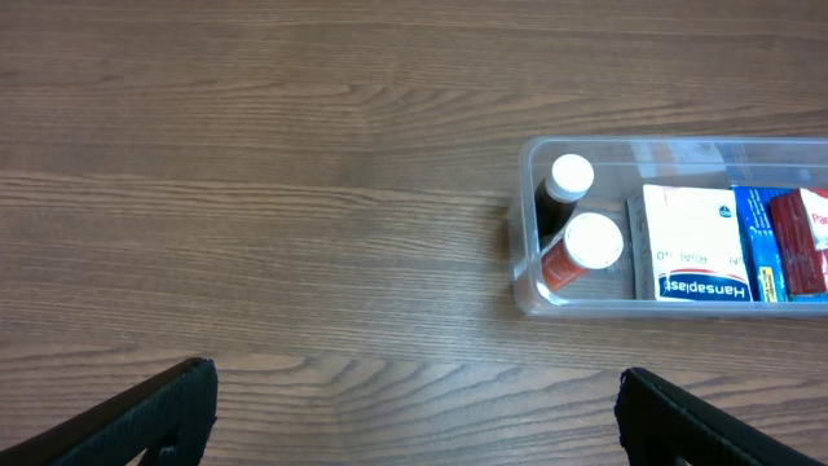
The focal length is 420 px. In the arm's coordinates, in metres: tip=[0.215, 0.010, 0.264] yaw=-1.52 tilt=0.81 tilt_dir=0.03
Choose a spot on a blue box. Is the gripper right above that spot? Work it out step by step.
Blue box: pixel (758, 246)
Spot straight below the gripper: (405, 387)
Gap right in the picture ≈ 0.301 m
Gap up in the picture ≈ 0.116 m
Picture right, in the arm's axes = (cos(yaw), sin(yaw)) = (cos(-1.52), sin(-1.52)) = (0.051, -0.999)
Picture up, in the arm's axes = (-sin(yaw), cos(yaw)) = (0.999, 0.051)
Move = gap right × picture right + gap up × picture up = 0.301 × (0.051, -0.999) + 0.116 × (0.999, 0.051) = (0.131, -0.295) m
Goal = tip + move = (0.215, 0.010) + (0.131, -0.295) = (0.346, -0.285) m
Distance to move = √(0.131² + (-0.295)²) = 0.323 m
Lined up (within 0.02 m)? 0.323 ≥ 0.02, so no
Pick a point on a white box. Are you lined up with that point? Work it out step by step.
White box: pixel (691, 246)
Spot straight below the gripper: (405, 387)
Gap right in the picture ≈ 0.239 m
Gap up in the picture ≈ 0.114 m
Picture right, in the arm's axes = (cos(yaw), sin(yaw)) = (cos(-1.52), sin(-1.52)) = (0.051, -0.999)
Picture up, in the arm's axes = (-sin(yaw), cos(yaw)) = (0.999, 0.051)
Move = gap right × picture right + gap up × picture up = 0.239 × (0.051, -0.999) + 0.114 × (0.999, 0.051) = (0.126, -0.233) m
Goal = tip + move = (0.215, 0.010) + (0.126, -0.233) = (0.341, -0.223) m
Distance to move = √(0.126² + (-0.233)²) = 0.265 m
Lined up (within 0.02 m)? 0.265 ≥ 0.02, so no
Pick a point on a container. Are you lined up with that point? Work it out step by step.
Container: pixel (648, 146)
Spot straight below the gripper: (405, 387)
Gap right in the picture ≈ 0.185 m
Gap up in the picture ≈ 0.178 m
Picture right, in the arm's axes = (cos(yaw), sin(yaw)) = (cos(-1.52), sin(-1.52)) = (0.051, -0.999)
Picture up, in the arm's axes = (-sin(yaw), cos(yaw)) = (0.999, 0.051)
Move = gap right × picture right + gap up × picture up = 0.185 × (0.051, -0.999) + 0.178 × (0.999, 0.051) = (0.187, -0.176) m
Goal = tip + move = (0.215, 0.010) + (0.187, -0.176) = (0.402, -0.166) m
Distance to move = √(0.187² + (-0.176)²) = 0.257 m
Lined up (within 0.02 m)? 0.257 ≥ 0.02, so no
